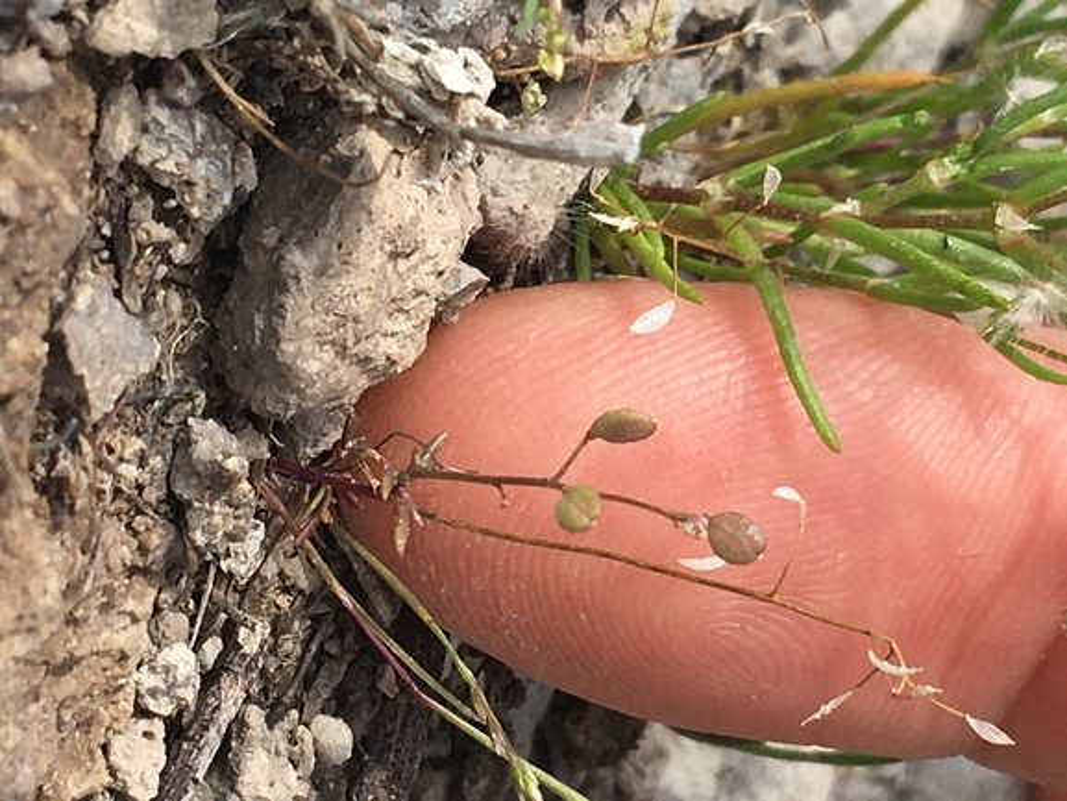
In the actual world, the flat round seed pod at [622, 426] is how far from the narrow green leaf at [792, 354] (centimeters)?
0.9cm
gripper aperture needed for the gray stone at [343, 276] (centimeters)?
0.8cm
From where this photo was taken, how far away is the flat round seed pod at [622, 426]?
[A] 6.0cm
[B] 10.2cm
A
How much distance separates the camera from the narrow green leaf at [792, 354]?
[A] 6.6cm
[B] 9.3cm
A
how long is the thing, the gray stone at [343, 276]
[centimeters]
1.2cm
